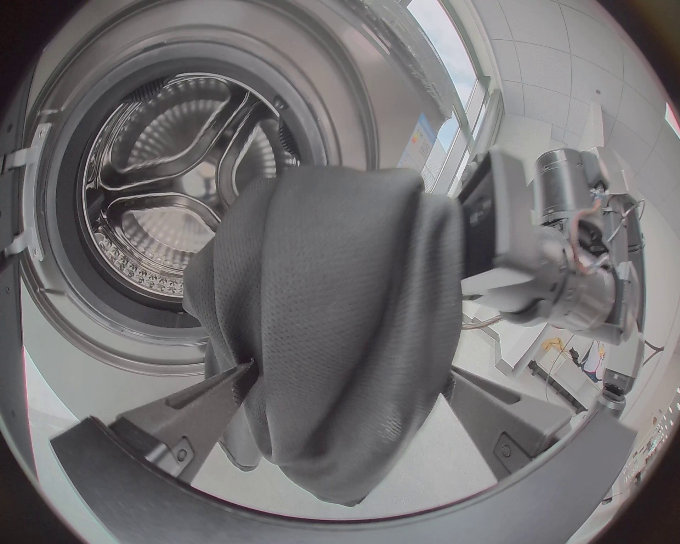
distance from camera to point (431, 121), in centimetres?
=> About 22.0 cm.
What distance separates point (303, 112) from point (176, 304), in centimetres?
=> About 29.3 cm.
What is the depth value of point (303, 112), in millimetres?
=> About 140 mm.
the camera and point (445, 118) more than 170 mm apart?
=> Yes.
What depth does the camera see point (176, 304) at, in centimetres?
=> About 20.9 cm.
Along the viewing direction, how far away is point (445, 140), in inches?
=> About 56.4 in.
